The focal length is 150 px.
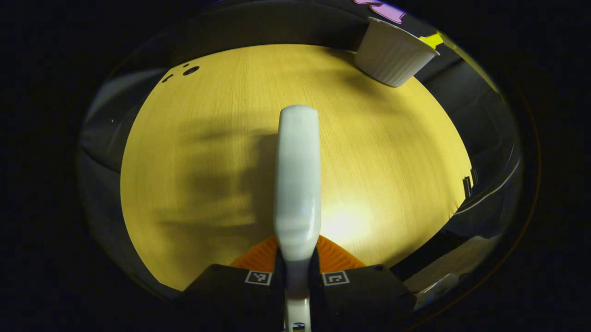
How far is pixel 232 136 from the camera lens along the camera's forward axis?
199 millimetres

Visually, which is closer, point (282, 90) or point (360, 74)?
point (282, 90)

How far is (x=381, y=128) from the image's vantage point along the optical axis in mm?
237

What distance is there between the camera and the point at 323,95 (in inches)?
9.62

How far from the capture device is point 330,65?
0.290 m

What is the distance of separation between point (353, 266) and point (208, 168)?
0.681 feet

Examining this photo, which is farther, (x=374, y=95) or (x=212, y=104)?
(x=374, y=95)

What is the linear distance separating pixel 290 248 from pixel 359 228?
5.08 inches

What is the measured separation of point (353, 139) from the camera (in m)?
0.221

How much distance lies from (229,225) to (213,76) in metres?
0.340

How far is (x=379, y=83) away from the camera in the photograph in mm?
290

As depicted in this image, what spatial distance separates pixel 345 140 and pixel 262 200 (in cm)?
15.7

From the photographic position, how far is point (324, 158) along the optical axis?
20.3 cm

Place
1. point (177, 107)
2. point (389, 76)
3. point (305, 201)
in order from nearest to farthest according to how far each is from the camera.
point (305, 201) < point (177, 107) < point (389, 76)

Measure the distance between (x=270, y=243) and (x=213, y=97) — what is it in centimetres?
28.1

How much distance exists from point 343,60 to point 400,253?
0.562 metres

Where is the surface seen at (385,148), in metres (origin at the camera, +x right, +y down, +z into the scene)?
(0.160, -0.040, 0.224)

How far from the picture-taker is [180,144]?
0.181 m

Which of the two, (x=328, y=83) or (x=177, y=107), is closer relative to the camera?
(x=177, y=107)

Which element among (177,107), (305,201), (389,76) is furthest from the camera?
(389,76)

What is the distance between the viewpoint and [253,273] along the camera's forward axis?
66mm

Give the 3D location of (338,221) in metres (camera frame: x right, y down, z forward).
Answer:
(0.059, 0.081, 0.181)

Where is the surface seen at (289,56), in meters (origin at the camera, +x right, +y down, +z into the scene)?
(-0.014, -0.337, 0.285)
